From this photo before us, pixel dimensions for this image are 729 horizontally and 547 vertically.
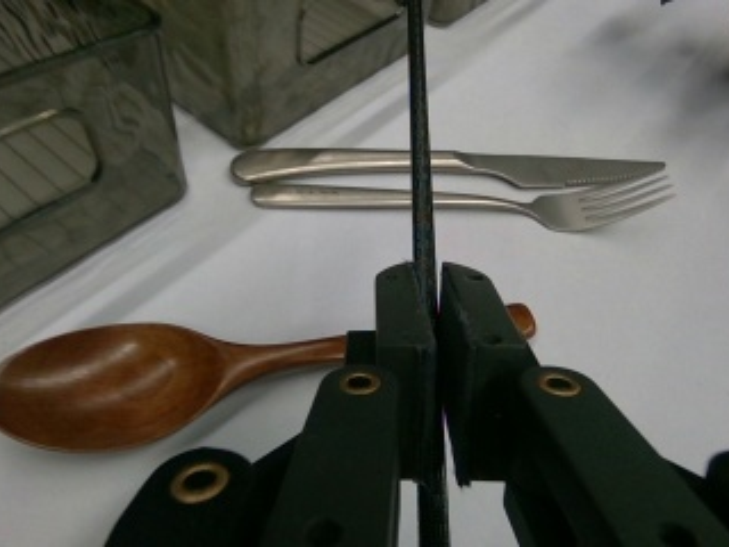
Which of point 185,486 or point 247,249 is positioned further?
point 247,249

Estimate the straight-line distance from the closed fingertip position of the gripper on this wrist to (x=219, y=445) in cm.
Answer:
9.1

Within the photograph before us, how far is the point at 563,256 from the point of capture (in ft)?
0.737

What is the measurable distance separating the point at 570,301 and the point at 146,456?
0.172 metres

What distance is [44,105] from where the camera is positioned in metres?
0.145

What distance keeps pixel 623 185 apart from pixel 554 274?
0.268 ft

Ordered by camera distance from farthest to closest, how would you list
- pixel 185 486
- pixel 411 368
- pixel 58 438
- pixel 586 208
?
1. pixel 586 208
2. pixel 58 438
3. pixel 411 368
4. pixel 185 486

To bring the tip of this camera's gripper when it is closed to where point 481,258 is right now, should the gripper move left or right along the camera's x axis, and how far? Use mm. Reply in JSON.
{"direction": "right", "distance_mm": 38}

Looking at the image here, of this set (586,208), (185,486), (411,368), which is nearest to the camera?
(185,486)

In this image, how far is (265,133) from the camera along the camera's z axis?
0.771ft

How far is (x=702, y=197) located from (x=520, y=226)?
0.116 m

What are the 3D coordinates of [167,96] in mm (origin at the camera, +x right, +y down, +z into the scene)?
(-69, -63, 177)

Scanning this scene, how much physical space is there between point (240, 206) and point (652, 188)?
0.703ft

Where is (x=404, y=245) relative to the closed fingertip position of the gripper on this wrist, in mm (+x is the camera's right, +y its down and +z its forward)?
(3, -20, 104)

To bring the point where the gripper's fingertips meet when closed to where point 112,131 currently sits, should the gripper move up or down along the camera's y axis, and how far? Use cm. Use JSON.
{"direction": "up", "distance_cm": 5.5}

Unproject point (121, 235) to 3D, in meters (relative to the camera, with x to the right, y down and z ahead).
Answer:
(-0.097, -0.015, 0.202)

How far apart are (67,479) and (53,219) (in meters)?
0.083

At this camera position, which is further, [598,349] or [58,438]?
[598,349]

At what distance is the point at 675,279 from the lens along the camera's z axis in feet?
0.738

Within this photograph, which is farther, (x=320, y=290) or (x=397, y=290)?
(x=320, y=290)

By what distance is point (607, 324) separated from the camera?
20.6 cm

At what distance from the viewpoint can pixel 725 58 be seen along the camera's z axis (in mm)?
351

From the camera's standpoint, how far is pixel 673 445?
0.178 meters

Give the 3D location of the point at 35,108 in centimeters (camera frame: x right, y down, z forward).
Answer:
(-9.3, -4.7, 14.3)

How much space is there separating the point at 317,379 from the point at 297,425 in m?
0.018

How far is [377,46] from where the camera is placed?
26.7 cm

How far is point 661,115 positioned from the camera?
0.300m
